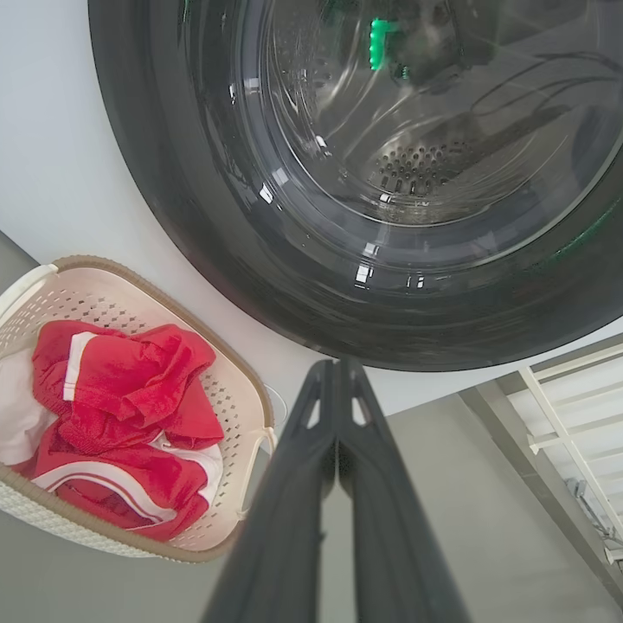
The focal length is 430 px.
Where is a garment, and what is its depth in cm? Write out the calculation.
Pixel: (129, 461)
Edge pixels: (51, 425), (222, 435)
Apparent span = sqrt((222 - 51)**2 + (435 - 425)**2) = 171 px
True span ~ 16.1 cm
Distance = focal length * true span / apparent span = 430 * 16.1 / 171 = 40.5 cm
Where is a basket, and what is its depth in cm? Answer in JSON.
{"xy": [82, 288], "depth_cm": 42.7}
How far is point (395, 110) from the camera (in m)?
0.366
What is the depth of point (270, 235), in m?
0.385
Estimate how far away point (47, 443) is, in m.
0.373
